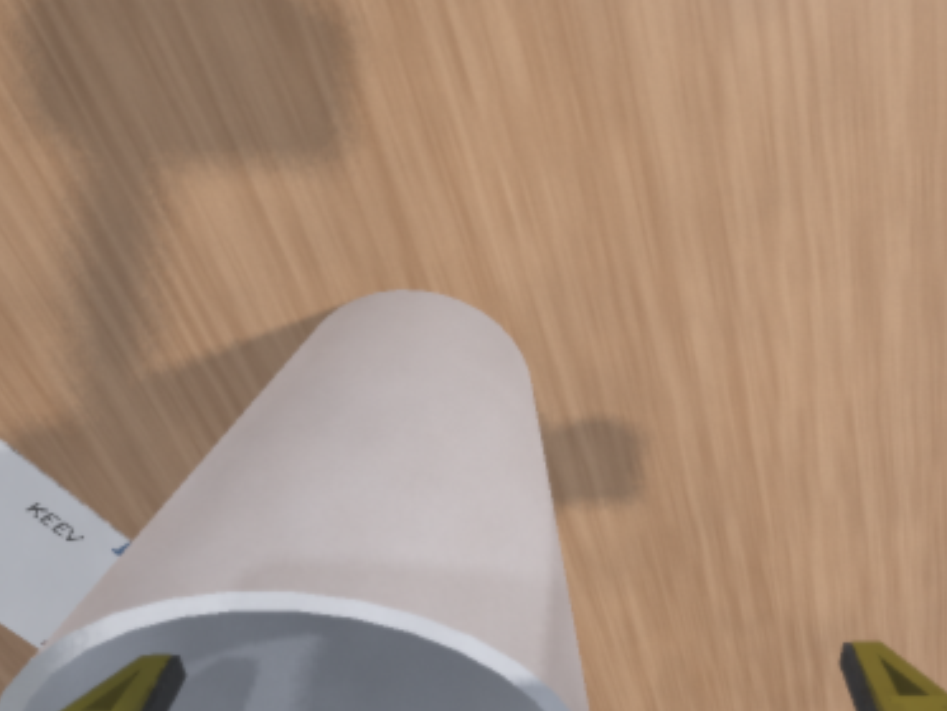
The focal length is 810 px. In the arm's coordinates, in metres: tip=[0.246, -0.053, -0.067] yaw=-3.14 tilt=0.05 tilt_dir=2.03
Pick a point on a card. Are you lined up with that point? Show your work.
Card: pixel (3, 539)
Spot straight below the gripper: (519, 537)
Gap right in the image ≈ -0.144 m
Gap up in the image ≈ -0.061 m
Image right, in the arm's axes = (cos(yaw), sin(yaw)) = (cos(-3.14), sin(-3.14)) = (-1.000, -0.002)
Image up, in the arm's axes = (-sin(yaw), cos(yaw)) = (0.002, -1.000)
Move = gap right * image right + gap up * image up = -0.144 * (-1.000, -0.002) + (-0.061) * (0.002, -1.000) = (0.144, 0.061) m
Goal = tip + move = (0.246, -0.053) + (0.144, 0.061) = (0.390, 0.008) m
Length of the move = sqrt(0.144^2 + 0.061^2) = 0.156 m
Lined up (within 0.02 m)? 0.156 >= 0.02, so no
